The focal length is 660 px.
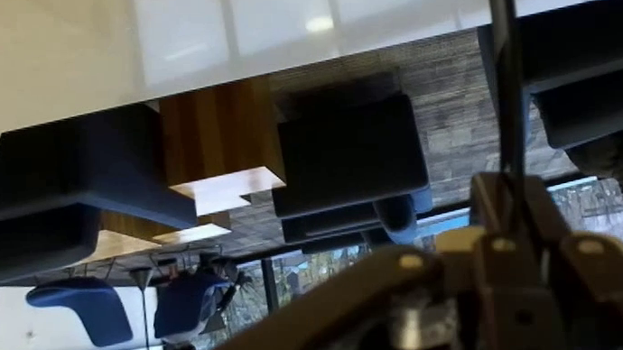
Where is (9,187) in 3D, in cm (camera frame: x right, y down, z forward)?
(-92.3, 3.5, 218.5)

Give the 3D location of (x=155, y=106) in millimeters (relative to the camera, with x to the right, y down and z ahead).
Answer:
(-626, -281, 2795)

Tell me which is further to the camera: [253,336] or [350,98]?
[350,98]

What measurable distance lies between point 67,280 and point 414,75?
348.1cm

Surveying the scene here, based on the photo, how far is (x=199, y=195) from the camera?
2.839 m

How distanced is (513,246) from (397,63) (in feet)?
10.137

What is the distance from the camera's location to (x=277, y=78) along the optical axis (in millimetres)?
3115

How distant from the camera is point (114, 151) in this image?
2.286m

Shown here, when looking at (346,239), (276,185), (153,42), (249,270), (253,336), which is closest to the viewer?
(253,336)

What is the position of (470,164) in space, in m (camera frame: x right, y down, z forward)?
(1.304, -0.085, 5.304)

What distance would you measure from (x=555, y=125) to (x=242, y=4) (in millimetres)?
1607

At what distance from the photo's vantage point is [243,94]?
272.3 centimetres

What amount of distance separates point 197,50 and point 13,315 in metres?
5.652

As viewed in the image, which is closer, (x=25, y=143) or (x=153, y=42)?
(x=153, y=42)

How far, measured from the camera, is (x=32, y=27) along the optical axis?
0.507m

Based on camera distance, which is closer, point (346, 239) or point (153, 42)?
point (153, 42)

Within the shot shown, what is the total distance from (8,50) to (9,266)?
192.1 cm

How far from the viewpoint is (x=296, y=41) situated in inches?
23.22

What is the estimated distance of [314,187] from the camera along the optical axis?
3020 mm

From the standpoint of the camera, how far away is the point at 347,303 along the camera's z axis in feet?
0.354

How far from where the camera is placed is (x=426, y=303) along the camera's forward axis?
0.117m

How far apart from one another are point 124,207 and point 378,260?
2.296 metres

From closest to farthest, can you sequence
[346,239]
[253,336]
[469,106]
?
[253,336] → [469,106] → [346,239]
